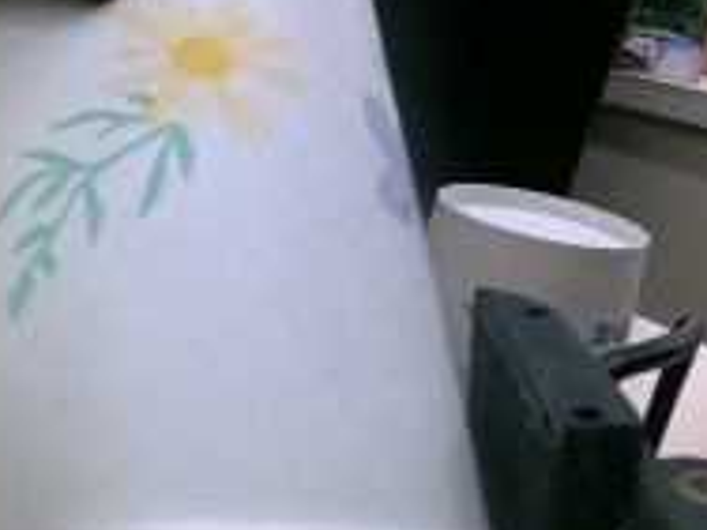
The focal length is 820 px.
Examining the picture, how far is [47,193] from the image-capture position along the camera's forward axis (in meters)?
0.065

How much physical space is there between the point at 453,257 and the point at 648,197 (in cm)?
164.3

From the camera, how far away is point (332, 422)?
0.208 ft

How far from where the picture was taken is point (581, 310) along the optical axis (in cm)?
18.8

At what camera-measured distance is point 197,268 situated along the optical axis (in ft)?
0.209

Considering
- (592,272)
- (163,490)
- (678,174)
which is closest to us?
(163,490)

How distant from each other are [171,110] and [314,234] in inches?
0.63

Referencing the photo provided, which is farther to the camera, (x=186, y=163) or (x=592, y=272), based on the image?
(x=592, y=272)

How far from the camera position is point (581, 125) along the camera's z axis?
1.478 meters

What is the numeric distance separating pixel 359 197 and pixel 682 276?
171.8cm

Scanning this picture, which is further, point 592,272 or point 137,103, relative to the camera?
point 592,272

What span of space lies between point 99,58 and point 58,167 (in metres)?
0.012

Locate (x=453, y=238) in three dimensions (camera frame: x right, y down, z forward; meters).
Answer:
(0.023, -0.006, 0.194)

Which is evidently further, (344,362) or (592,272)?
(592,272)

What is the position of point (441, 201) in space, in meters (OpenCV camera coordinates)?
(0.021, -0.015, 0.201)

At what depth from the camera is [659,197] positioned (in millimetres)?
1703

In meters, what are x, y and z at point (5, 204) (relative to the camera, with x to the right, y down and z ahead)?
(-0.028, -0.005, 0.066)

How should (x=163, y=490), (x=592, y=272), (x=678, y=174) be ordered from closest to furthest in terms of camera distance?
(x=163, y=490) < (x=592, y=272) < (x=678, y=174)

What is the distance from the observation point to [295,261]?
0.068 metres

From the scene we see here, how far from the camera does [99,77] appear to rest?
0.231ft

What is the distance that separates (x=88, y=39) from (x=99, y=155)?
0.042ft

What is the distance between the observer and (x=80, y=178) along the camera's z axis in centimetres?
6.6
